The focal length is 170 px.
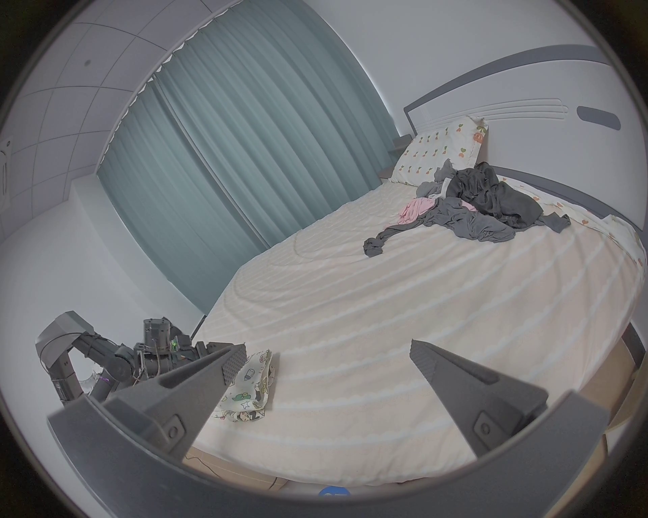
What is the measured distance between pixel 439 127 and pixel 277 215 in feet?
4.946

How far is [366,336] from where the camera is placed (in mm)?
381

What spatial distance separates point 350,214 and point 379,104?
45.50 inches

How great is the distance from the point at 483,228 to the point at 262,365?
702 millimetres

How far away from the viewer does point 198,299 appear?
2.197 meters

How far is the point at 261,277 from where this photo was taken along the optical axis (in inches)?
43.40

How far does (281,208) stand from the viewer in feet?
5.386

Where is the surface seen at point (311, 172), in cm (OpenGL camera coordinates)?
(-11.1, 79.2, -148.8)

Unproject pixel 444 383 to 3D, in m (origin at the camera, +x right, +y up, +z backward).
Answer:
(0.056, -0.058, -0.060)

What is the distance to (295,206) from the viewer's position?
1.638 m

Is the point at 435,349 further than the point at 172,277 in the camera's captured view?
No

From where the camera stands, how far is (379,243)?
0.626 m

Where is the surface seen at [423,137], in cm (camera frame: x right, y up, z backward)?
(63.4, 77.6, -87.9)

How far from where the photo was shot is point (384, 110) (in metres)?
1.231

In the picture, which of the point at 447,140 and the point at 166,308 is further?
the point at 166,308

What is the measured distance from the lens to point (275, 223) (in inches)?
67.22

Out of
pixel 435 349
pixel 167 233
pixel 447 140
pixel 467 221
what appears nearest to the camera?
pixel 435 349

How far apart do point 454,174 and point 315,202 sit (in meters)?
1.276

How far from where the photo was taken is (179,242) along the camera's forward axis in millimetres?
1758

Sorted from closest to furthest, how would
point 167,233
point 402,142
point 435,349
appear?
point 435,349 → point 402,142 → point 167,233

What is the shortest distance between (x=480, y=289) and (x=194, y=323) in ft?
9.771

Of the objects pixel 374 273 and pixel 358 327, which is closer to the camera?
pixel 358 327

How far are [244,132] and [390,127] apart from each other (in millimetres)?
1343
